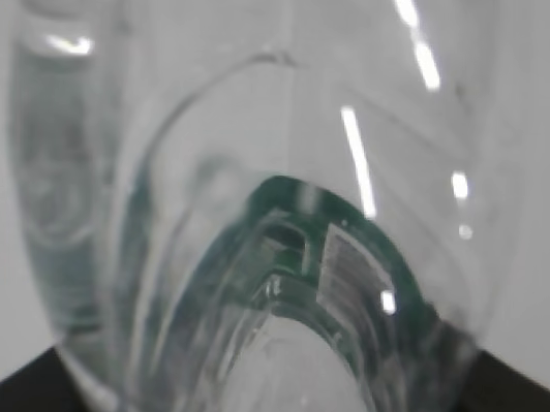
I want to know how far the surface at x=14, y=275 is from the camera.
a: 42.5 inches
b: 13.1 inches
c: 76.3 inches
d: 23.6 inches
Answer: b
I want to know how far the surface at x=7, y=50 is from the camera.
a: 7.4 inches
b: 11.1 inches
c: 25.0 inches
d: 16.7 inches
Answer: b
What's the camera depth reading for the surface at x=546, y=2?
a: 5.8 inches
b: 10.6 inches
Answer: b
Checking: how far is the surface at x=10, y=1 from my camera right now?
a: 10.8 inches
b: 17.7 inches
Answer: a
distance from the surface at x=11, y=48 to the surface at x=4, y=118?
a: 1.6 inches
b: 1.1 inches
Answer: a
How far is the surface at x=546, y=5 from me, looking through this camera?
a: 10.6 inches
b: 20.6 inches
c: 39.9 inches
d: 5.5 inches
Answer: a
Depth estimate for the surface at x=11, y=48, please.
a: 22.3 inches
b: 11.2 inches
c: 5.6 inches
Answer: b
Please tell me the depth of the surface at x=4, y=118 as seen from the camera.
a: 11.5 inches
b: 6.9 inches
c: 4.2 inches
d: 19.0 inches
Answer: a
